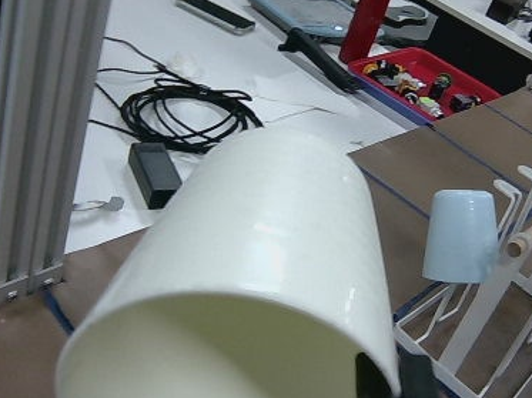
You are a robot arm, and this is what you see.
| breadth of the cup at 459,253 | 59 mm. |
